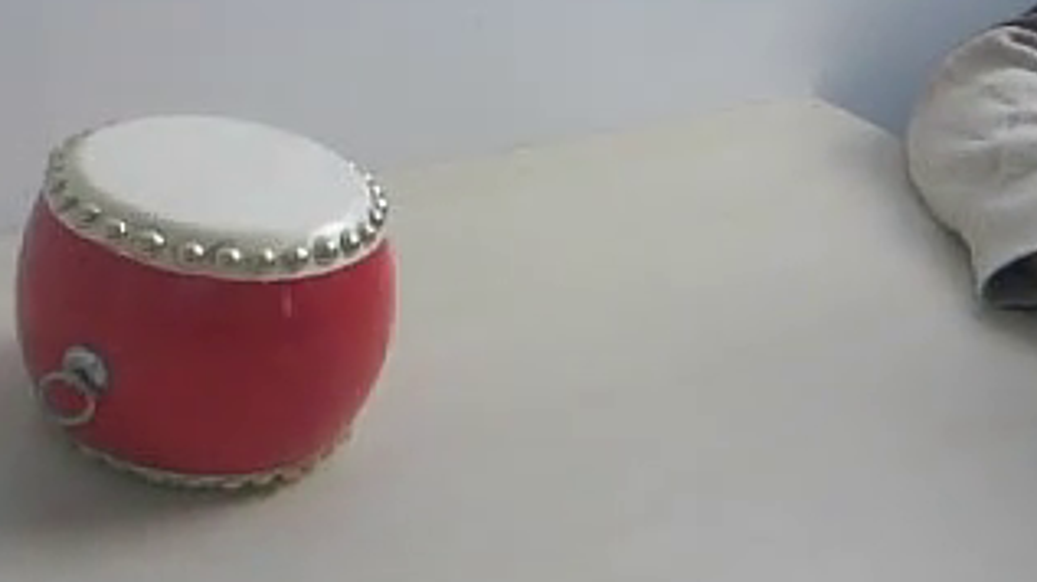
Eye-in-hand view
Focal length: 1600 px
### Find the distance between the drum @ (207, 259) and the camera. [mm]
533 millimeters

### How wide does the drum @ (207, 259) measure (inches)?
5.1 inches

